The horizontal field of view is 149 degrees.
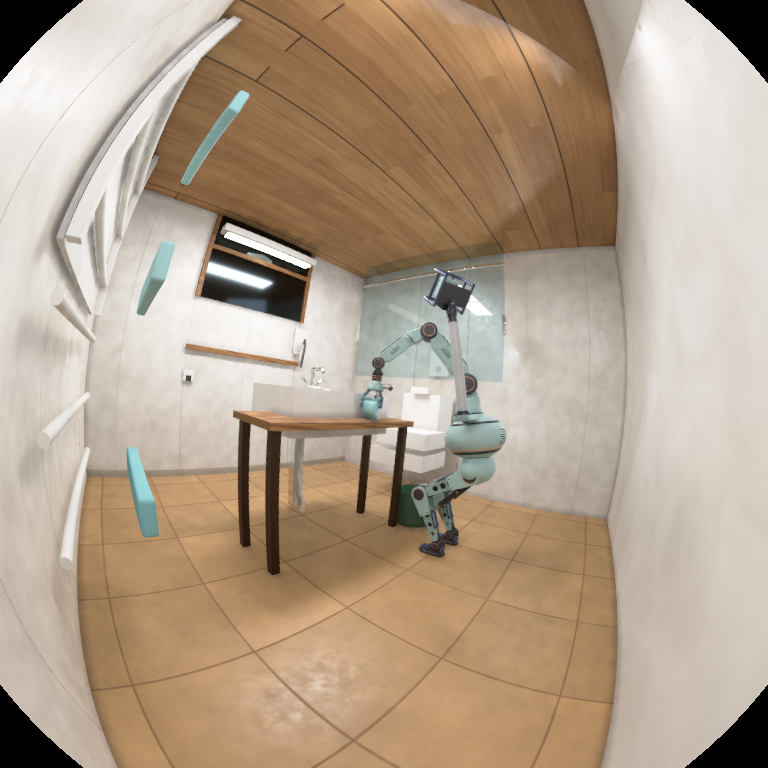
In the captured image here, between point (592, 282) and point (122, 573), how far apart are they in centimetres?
373.8

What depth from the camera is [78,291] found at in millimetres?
723

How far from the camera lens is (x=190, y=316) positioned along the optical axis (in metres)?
2.135

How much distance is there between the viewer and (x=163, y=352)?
1967 millimetres

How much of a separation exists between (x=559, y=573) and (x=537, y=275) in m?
2.470

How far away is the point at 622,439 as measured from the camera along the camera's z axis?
6.045 feet

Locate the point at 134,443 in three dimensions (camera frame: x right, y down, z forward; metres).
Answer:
(-2.049, 0.489, 1.768)

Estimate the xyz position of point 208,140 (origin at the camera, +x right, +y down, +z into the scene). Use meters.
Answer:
(-0.723, -1.003, 0.758)

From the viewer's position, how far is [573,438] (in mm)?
2122

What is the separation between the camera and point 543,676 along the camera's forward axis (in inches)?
20.50

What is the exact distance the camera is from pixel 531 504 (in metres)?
2.274

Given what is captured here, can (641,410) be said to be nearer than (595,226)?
Yes

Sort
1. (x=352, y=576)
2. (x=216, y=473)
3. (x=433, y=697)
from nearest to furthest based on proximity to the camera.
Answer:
(x=433, y=697)
(x=352, y=576)
(x=216, y=473)

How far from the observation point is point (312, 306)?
321.0 centimetres

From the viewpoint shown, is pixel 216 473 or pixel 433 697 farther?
pixel 216 473

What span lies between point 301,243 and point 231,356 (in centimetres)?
142.8

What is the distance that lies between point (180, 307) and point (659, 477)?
3329 millimetres

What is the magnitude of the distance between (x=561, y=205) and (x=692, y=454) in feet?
6.535

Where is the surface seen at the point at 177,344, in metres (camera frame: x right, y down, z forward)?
(-1.761, -0.337, 2.064)

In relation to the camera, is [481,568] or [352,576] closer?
[352,576]

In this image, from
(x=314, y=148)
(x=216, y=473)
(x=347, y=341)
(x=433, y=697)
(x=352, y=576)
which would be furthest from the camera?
(x=347, y=341)

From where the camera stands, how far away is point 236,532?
4.711 feet

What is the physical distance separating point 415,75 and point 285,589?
2489mm
